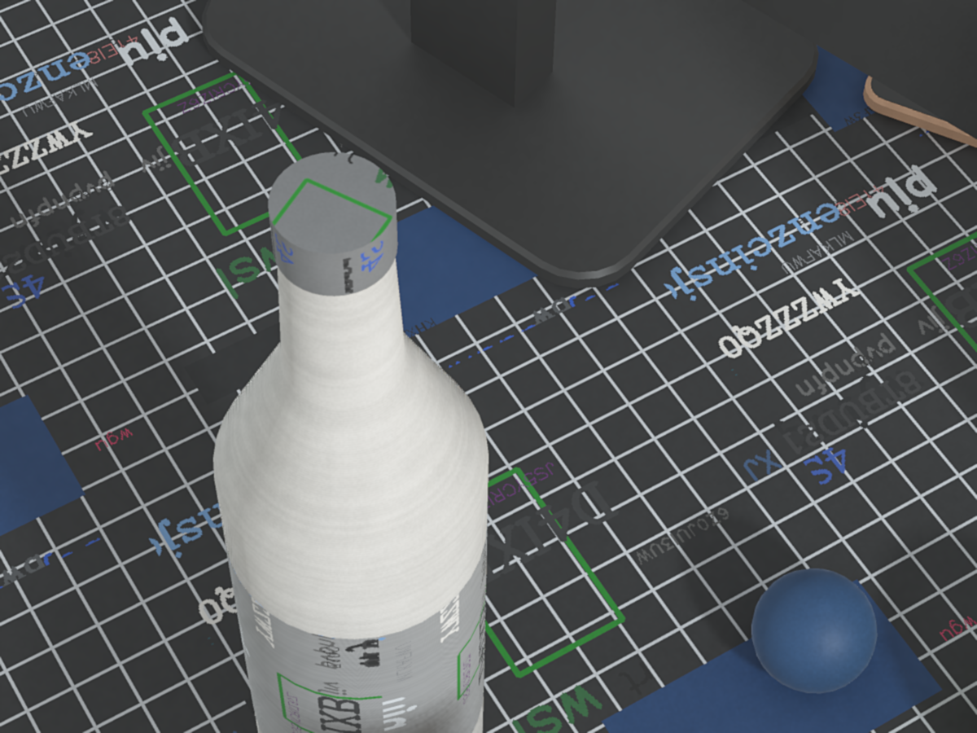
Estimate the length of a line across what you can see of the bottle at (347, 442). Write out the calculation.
True size ≈ 7.4 cm
Endpoints: (216, 442), (486, 442)
Size in the image = 486 - 216 = 270 px
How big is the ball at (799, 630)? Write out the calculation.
True size ≈ 4.2 cm
Endpoints: (751, 630), (876, 630)
Size in the image = 876 - 751 = 125 px
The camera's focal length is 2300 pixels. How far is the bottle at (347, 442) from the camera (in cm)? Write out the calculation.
Depth = focal length · true size / size in the image = 2300 · 7.4 / 270 = 63.0 cm
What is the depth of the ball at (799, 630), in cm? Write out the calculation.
Depth = focal length · true size / size in the image = 2300 · 4.2 / 125 = 77.3 cm
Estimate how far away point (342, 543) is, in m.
0.608
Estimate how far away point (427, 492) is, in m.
0.609
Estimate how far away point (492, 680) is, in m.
0.803
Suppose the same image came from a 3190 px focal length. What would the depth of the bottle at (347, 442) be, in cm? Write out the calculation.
Depth = focal length · true size / size in the image = 3190 · 7.4 / 270 = 87.4 cm
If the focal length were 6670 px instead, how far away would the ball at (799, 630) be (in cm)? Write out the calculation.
Depth = focal length · true size / size in the image = 6670 · 4.2 / 125 = 224.1 cm
